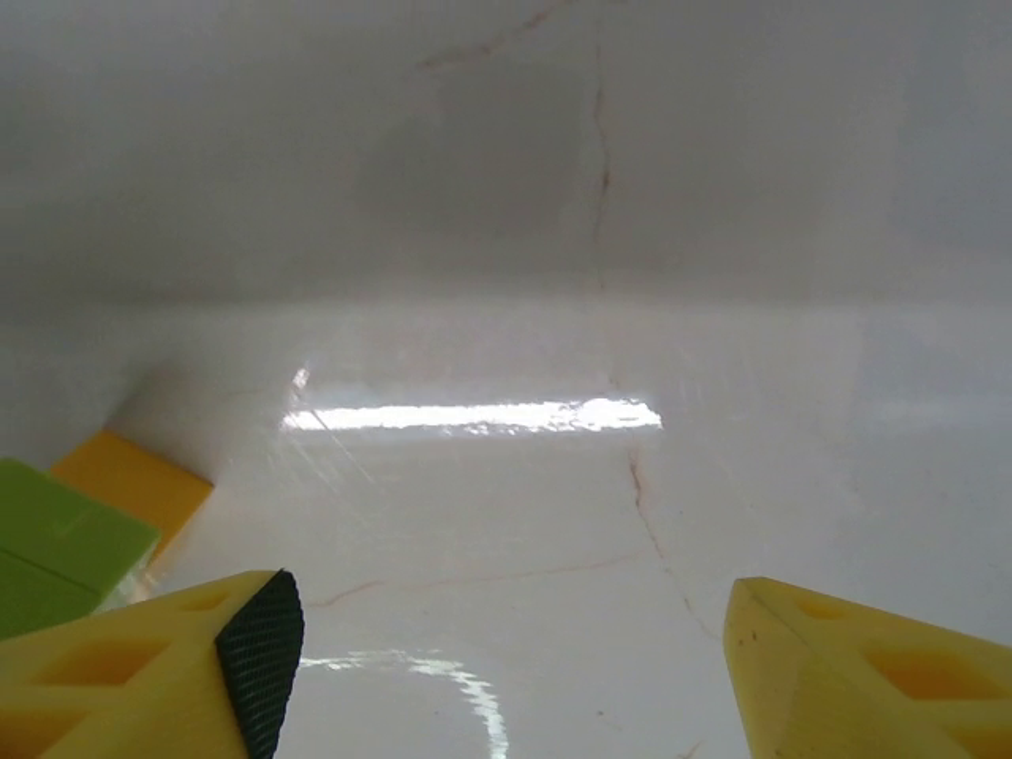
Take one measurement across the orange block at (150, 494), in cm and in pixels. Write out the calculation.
Real size ~ 3.3 cm
Edge pixels: (87, 441), (185, 523)
Size in pixels = sqrt((185 - 87)**2 + (523 - 441)**2) = 128 px
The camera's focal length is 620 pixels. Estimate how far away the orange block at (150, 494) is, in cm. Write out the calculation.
Depth = focal length * real size / size in pixels = 620 * 3.3 / 128 = 16.0 cm
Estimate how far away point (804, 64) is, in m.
0.126
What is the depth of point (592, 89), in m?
0.128
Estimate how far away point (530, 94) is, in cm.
12.9
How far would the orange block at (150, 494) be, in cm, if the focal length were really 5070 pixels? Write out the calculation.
Depth = focal length * real size / size in pixels = 5070 * 3.3 / 128 = 130.7 cm
